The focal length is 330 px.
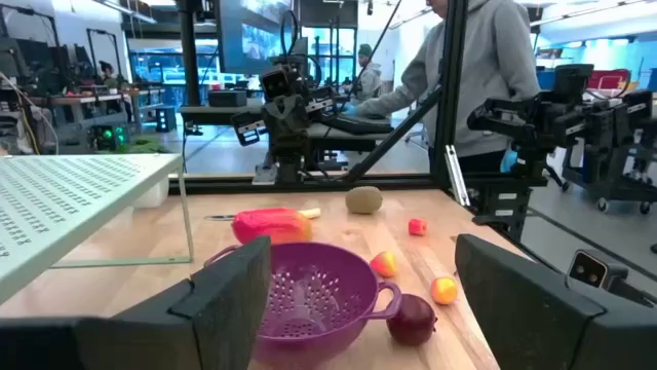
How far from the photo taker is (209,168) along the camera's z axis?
127.28 inches

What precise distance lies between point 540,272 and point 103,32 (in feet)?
18.590

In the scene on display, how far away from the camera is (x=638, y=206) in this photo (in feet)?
10.415

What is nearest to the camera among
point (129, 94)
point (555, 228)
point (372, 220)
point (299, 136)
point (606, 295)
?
point (606, 295)

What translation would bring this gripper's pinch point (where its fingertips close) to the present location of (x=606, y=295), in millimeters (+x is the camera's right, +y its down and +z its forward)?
(44, 2, -45)

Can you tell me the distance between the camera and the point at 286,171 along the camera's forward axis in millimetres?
769

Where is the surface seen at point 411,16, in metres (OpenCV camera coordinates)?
(1.014, -2.165, 4.183)

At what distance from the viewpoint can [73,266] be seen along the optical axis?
0.453m

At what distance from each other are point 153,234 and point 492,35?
0.975 metres

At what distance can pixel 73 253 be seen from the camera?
19.12 inches

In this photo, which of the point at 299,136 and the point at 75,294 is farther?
the point at 299,136

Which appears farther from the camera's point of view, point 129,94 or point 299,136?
point 129,94

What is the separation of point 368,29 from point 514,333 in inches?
179.88

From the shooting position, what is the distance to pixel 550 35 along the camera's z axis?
13.309 feet

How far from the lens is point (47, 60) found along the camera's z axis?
3834 mm

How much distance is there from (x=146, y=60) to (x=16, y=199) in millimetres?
5241

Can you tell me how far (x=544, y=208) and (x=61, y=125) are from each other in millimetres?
5398

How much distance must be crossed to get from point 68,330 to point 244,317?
5.1 centimetres

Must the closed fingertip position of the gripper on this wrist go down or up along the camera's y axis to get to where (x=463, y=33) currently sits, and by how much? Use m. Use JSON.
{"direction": "up", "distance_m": 0.347}

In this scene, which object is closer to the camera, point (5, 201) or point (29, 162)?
point (5, 201)

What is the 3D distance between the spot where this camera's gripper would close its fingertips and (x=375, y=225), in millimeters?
493

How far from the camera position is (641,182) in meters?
3.054

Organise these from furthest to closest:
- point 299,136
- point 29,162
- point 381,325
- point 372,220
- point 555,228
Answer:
point 555,228 > point 299,136 > point 372,220 > point 29,162 > point 381,325

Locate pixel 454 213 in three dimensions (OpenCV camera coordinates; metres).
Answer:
(0.244, 0.050, 0.657)

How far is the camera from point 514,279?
76 mm

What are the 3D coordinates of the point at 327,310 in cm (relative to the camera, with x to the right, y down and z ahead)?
(-0.3, 12.7, 34.4)

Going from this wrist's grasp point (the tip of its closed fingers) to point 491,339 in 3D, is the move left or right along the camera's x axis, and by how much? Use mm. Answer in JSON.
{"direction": "right", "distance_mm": 32}
